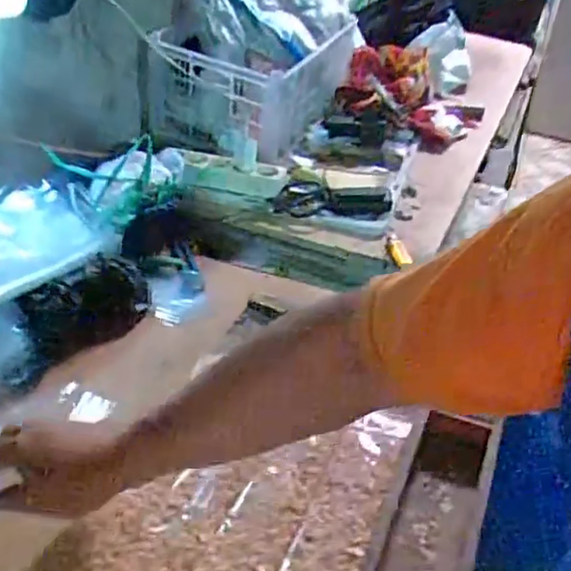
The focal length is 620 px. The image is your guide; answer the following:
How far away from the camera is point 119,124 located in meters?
1.219

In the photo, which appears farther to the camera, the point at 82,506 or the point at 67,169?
the point at 67,169

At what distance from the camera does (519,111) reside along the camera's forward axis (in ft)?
5.054

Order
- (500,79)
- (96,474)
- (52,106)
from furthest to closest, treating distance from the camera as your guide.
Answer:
(500,79)
(52,106)
(96,474)

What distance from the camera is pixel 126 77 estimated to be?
1.105 m

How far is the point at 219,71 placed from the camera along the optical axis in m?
1.141

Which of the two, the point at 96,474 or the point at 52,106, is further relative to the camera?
the point at 52,106

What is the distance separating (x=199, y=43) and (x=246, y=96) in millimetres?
156

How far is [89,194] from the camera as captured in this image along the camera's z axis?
95.1cm

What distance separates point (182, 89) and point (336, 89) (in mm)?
377

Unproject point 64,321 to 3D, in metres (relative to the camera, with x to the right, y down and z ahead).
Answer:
(-0.287, 0.047, 0.811)

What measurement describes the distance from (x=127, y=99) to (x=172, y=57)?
0.433 ft

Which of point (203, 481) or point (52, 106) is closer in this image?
point (203, 481)

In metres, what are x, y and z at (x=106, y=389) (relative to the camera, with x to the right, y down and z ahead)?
(-0.231, 0.134, 0.804)

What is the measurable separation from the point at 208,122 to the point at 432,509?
89.2cm

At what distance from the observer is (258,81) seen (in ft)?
3.598

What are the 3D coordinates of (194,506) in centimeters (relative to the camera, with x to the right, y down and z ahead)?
(-8.3, 20.1, 56.9)

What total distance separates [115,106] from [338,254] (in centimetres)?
52.4

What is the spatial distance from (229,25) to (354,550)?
0.960 meters

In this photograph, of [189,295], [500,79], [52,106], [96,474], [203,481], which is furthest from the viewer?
[500,79]

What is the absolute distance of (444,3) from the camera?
5.491ft

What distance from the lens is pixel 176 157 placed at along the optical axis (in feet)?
3.504

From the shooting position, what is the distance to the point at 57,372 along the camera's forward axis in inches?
31.00
